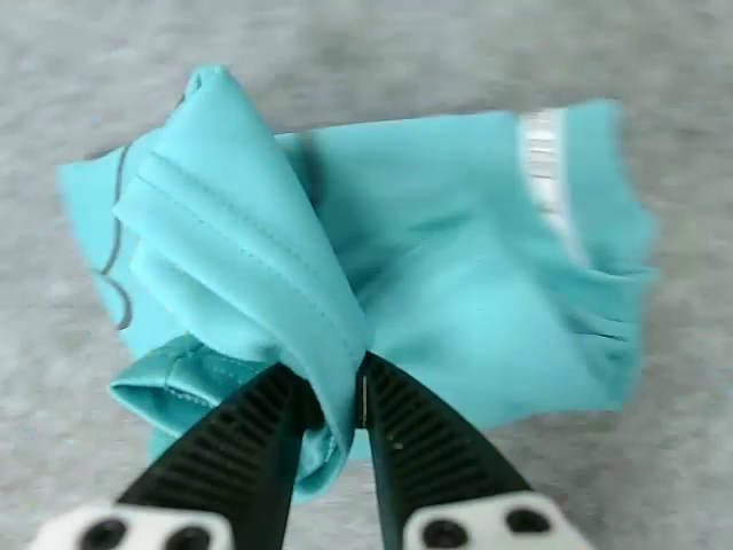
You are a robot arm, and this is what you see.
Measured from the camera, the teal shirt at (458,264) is 17.3 cm away.
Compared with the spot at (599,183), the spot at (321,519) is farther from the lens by 5.4 cm.
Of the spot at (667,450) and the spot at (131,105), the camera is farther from the spot at (667,450).
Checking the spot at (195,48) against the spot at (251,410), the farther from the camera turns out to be the spot at (195,48).
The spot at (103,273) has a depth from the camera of 18.6 cm.
